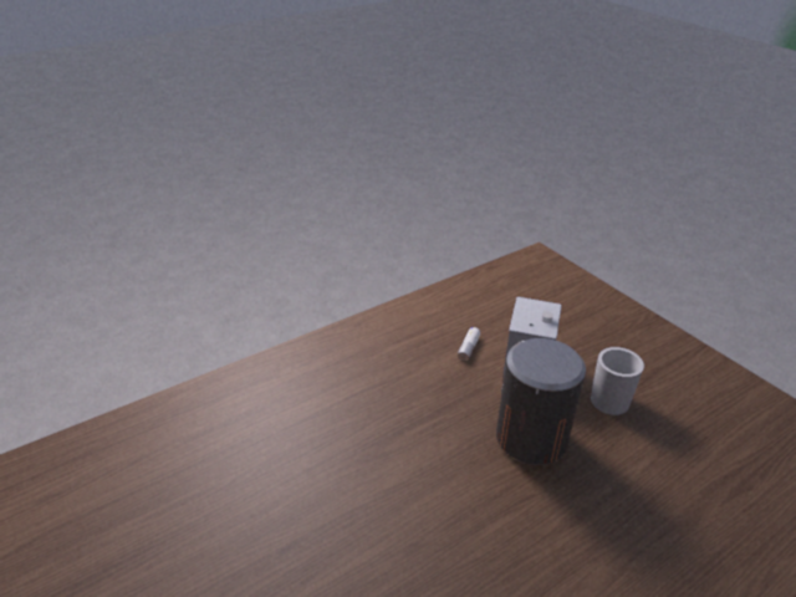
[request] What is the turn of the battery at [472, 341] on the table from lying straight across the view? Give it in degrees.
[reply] 68
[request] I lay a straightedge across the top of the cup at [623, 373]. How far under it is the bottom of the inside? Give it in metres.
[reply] 0.051
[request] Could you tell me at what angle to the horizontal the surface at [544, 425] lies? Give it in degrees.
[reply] 90
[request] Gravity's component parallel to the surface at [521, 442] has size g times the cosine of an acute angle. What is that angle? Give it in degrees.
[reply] 0
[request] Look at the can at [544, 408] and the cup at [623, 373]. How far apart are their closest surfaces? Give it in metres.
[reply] 0.054
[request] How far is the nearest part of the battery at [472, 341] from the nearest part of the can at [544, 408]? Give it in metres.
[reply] 0.096
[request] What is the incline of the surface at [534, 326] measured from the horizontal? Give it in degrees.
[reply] 1
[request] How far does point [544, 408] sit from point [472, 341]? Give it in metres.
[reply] 0.199
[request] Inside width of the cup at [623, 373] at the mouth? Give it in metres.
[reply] 0.040
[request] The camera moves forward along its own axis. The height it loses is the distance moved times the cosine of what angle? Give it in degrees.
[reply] 54
